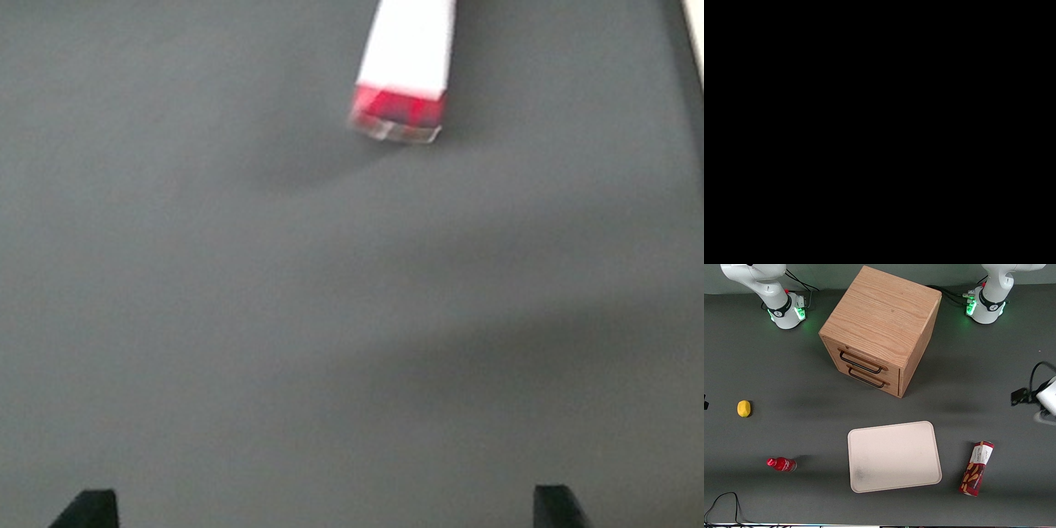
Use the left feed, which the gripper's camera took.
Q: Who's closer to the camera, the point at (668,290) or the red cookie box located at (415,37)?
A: the red cookie box located at (415,37)
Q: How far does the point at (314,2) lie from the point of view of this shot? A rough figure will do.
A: 41 centimetres
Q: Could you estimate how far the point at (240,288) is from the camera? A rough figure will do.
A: 44 centimetres
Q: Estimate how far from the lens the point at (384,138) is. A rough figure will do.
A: 42 centimetres
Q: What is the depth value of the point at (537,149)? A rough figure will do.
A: 42 centimetres
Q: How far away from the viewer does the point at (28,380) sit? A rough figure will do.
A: 44 centimetres
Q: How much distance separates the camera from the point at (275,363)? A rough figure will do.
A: 44 centimetres
